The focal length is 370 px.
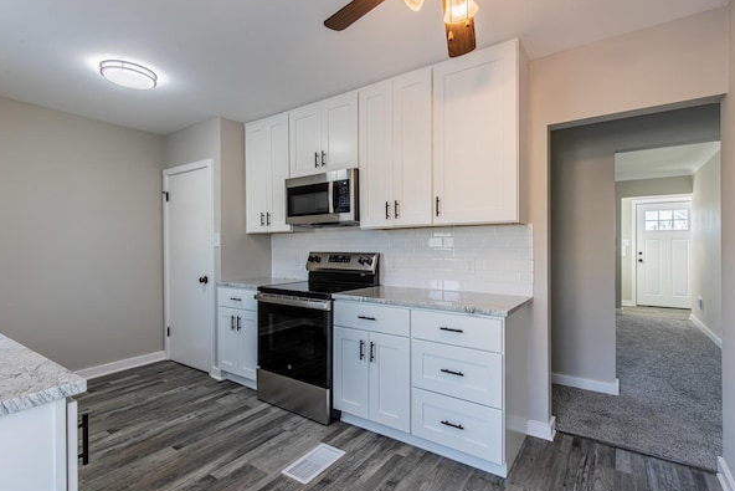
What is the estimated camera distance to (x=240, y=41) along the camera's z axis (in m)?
2.23

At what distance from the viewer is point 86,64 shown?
2458 millimetres

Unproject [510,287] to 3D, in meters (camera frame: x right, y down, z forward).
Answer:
(0.96, 0.28, 2.50)

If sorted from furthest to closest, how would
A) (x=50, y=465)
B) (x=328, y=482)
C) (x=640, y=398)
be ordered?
(x=640, y=398)
(x=328, y=482)
(x=50, y=465)

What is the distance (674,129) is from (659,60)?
944 millimetres

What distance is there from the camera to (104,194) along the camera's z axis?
360 cm

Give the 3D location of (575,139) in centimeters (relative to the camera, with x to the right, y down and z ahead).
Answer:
(177, -90, 317)

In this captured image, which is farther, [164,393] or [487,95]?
[164,393]

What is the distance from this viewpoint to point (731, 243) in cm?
184

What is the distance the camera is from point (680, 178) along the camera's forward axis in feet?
20.9

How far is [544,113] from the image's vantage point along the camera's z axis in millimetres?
2399

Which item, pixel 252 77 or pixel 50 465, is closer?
pixel 50 465

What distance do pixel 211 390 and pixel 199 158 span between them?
2.21 meters

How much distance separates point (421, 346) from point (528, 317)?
742mm

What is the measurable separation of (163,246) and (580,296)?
416cm

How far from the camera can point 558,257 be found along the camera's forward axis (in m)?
3.29

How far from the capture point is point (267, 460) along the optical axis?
217 cm

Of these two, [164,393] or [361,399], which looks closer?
[361,399]

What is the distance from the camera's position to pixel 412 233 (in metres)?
2.95

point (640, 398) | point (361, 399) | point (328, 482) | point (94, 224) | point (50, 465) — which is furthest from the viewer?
point (94, 224)

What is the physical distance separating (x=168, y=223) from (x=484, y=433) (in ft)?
12.0

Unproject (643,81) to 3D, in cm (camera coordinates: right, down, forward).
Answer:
(157, -93, 212)

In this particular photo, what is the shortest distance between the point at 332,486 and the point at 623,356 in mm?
3783
